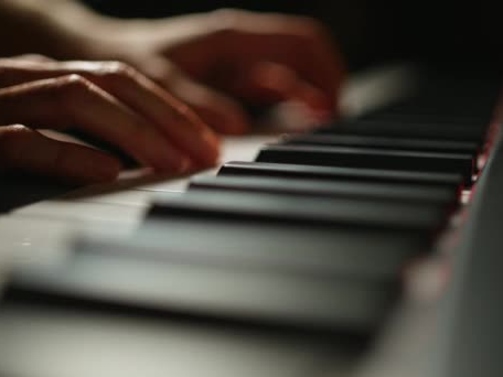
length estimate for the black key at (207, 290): 0.092m
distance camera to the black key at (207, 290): 0.231m
